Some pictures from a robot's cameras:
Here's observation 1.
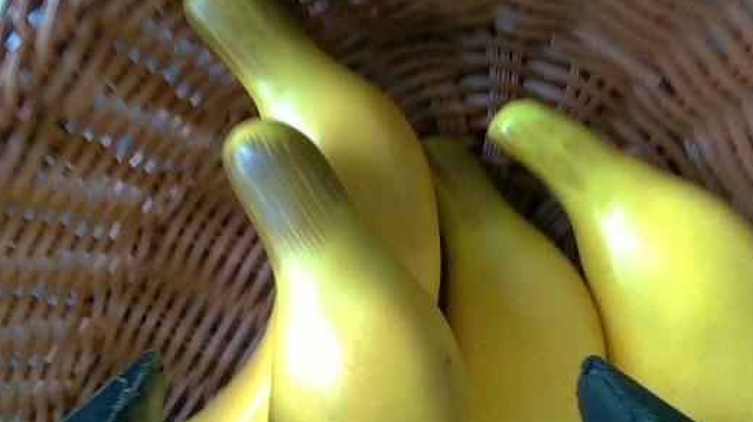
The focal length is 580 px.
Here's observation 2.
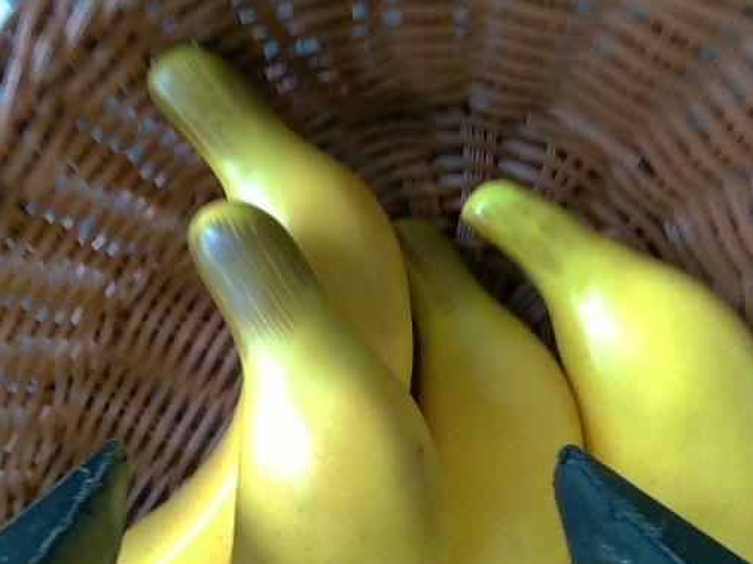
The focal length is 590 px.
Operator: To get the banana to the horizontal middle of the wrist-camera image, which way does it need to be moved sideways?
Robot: left
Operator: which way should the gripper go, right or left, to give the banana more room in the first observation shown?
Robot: left
